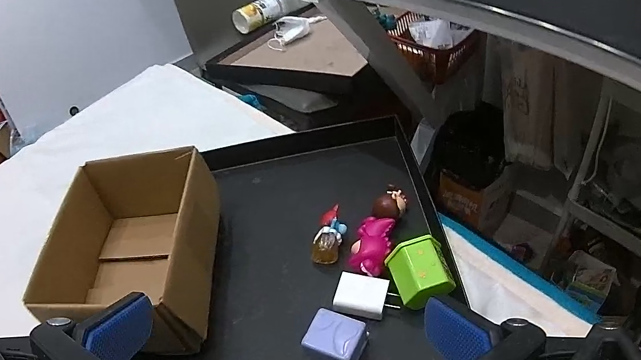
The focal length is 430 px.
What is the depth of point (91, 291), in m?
0.437
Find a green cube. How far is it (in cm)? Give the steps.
Location: (419, 270)
Edges: (393, 283), (444, 260)
Size in the image = sqrt((444 - 393)^2 + (283 - 260)^2) = 56 px
True size ≈ 4.9 cm
Distance from the camera = focal length * true size / size in the image = 430 * 4.9 / 56 = 37.6 cm
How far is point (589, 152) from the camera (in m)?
0.569
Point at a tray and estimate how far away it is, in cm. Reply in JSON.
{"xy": [274, 182], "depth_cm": 52.9}
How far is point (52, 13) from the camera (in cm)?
140.6
